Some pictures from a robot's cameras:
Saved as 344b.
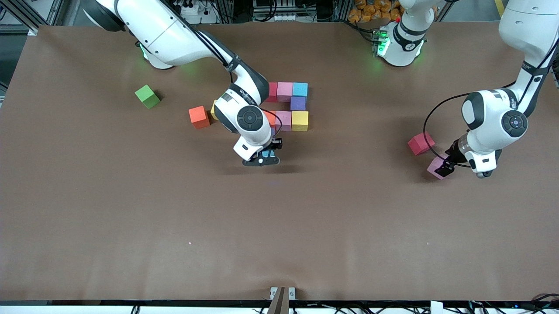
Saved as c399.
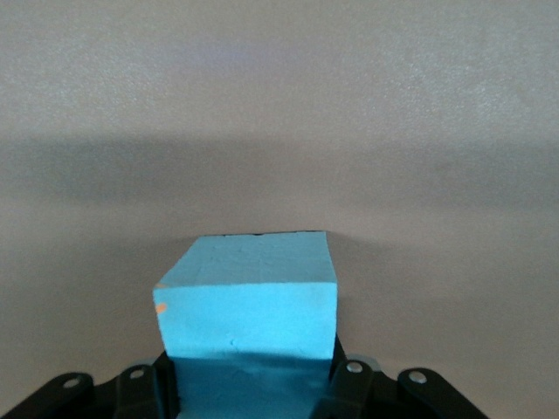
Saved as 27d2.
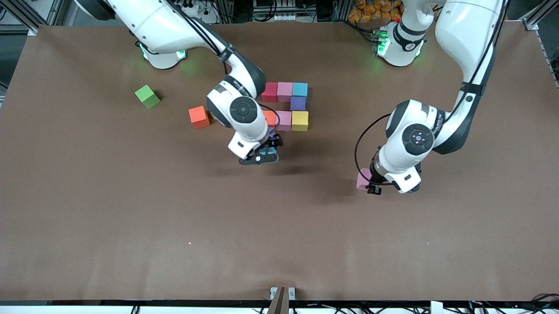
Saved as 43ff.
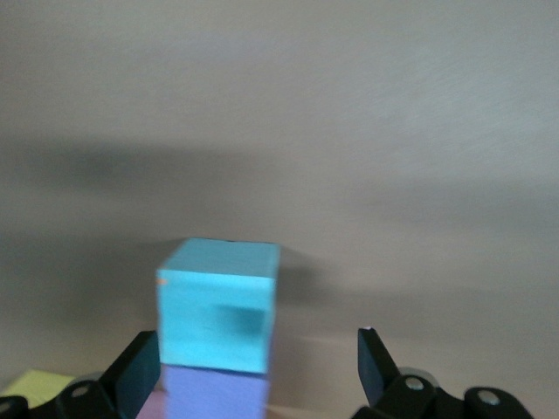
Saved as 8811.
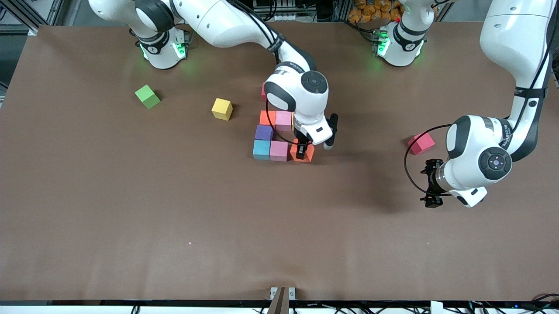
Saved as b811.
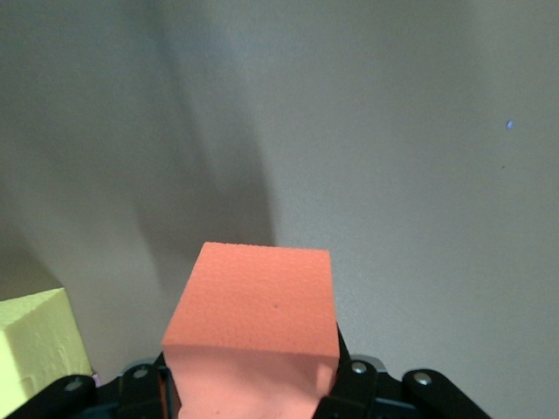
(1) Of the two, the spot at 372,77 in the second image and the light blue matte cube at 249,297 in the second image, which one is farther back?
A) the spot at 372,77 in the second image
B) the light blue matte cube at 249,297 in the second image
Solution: A)
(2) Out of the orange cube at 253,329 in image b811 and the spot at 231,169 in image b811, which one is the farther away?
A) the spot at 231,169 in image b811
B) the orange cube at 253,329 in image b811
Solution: A)
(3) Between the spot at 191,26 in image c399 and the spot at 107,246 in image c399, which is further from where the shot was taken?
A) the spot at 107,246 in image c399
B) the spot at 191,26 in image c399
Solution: A)
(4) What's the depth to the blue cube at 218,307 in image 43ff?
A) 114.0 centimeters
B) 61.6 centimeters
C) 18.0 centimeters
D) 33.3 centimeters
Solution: C)
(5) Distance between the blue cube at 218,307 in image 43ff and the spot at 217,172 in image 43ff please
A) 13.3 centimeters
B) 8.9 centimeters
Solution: B)
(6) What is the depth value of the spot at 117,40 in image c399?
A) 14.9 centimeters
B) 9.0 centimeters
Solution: A)
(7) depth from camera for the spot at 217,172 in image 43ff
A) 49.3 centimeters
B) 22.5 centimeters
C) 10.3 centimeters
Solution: B)
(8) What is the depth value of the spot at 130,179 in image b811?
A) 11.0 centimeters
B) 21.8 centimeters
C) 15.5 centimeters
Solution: B)
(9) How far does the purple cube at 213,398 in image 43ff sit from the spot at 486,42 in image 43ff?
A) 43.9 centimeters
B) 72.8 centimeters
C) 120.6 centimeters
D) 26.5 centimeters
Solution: D)
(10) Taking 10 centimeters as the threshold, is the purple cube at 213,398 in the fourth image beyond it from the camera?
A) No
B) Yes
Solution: B)
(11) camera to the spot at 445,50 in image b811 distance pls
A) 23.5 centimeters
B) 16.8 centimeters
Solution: A)
